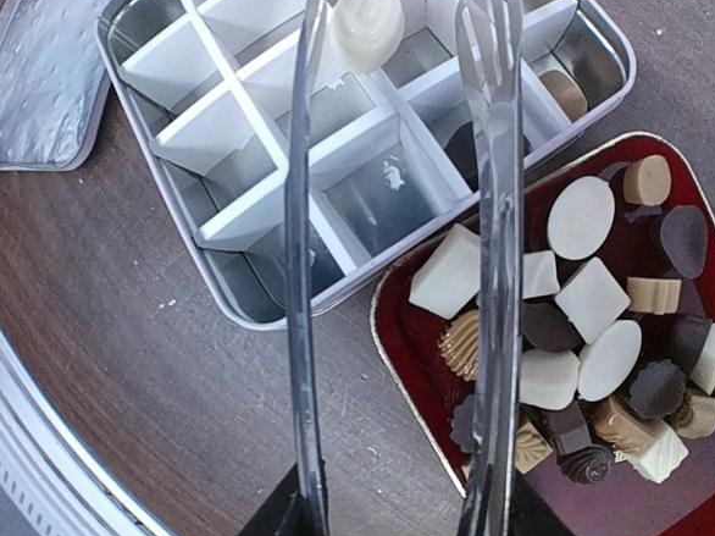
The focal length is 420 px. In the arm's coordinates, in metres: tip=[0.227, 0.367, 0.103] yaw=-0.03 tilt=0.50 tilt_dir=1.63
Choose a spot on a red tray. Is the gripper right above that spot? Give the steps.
Red tray: pixel (415, 354)
Going straight down, the gripper lands at: (411, 401)
Error right in the picture ≈ 0.000 m
Error up in the picture ≈ 0.017 m
Picture right, in the arm's axes = (cos(yaw), sin(yaw)) = (cos(-0.03), sin(-0.03)) = (1.000, -0.030)
Picture up, in the arm's axes = (-sin(yaw), cos(yaw)) = (0.030, 1.000)
Move = error right × picture right + error up × picture up = 0.000 × (1.000, -0.030) + 0.017 × (0.030, 1.000) = (0.001, 0.017) m
Goal = tip + move = (0.227, 0.367) + (0.001, 0.017) = (0.228, 0.384) m
Length of the move = √(0.001² + 0.017²) = 0.017 m
Lined up (within 0.02 m)? 0.017 < 0.02, so yes
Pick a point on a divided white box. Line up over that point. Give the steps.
Divided white box: pixel (250, 311)
Going straight down, the gripper lands at: (411, 401)
Error right in the picture ≈ -0.057 m
Error up in the picture ≈ 0.038 m
Picture right, in the arm's axes = (cos(yaw), sin(yaw)) = (cos(-0.03), sin(-0.03)) = (1.000, -0.030)
Picture up, in the arm's axes = (-sin(yaw), cos(yaw)) = (0.030, 1.000)
Move = error right × picture right + error up × picture up = -0.057 × (1.000, -0.030) + 0.038 × (0.030, 1.000) = (-0.056, 0.040) m
Goal = tip + move = (0.227, 0.367) + (-0.056, 0.040) = (0.171, 0.407) m
Length of the move = √((-0.056)² + 0.040²) = 0.069 m
Lined up before the move (within 0.02 m)? 0.069 ≥ 0.02, so no
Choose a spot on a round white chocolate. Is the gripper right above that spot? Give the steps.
Round white chocolate: pixel (367, 22)
Going straight down, the gripper lands at: (411, 401)
Error right in the picture ≈ -0.011 m
Error up in the picture ≈ 0.137 m
Picture right, in the arm's axes = (cos(yaw), sin(yaw)) = (cos(-0.03), sin(-0.03)) = (1.000, -0.030)
Picture up, in the arm's axes = (-sin(yaw), cos(yaw)) = (0.030, 1.000)
Move = error right × picture right + error up × picture up = -0.011 × (1.000, -0.030) + 0.137 × (0.030, 1.000) = (-0.007, 0.137) m
Goal = tip + move = (0.227, 0.367) + (-0.007, 0.137) = (0.220, 0.504) m
Length of the move = √((-0.007)² + 0.137²) = 0.137 m
Lined up (within 0.02 m)? 0.137 ≥ 0.02, so no
